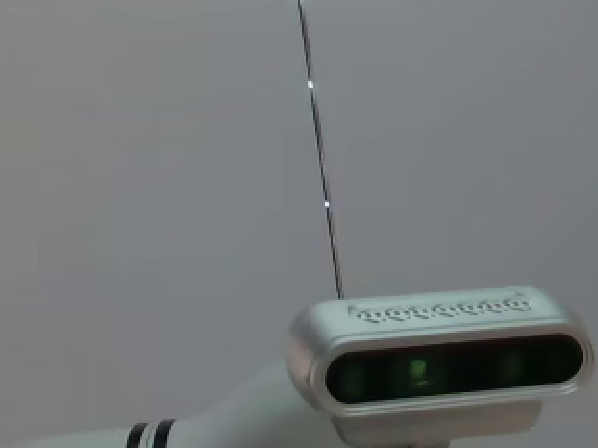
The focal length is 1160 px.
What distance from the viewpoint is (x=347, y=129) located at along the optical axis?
3.059ft

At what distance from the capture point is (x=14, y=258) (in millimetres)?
903

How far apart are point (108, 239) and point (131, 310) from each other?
5.7cm

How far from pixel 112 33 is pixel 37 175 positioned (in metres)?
0.126

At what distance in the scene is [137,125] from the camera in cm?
92.4

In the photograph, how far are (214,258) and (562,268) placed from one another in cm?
27.9

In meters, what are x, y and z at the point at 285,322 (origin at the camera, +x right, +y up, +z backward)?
(-0.010, -0.076, -0.908)

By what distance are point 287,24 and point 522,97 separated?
0.655 feet

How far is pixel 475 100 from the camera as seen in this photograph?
94.4 cm

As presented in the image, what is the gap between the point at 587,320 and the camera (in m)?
0.924

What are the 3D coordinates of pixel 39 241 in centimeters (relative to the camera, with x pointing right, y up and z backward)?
(-19.4, -1.3, -90.6)

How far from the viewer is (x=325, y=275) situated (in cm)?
91.4

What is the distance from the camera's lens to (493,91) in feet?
3.103

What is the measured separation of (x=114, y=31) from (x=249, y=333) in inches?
10.17

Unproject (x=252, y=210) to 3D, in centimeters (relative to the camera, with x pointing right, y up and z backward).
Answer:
(-3.6, 1.0, -91.9)

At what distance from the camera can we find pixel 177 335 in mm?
901

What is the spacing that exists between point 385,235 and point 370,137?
0.080 meters

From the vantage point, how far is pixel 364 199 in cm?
92.5
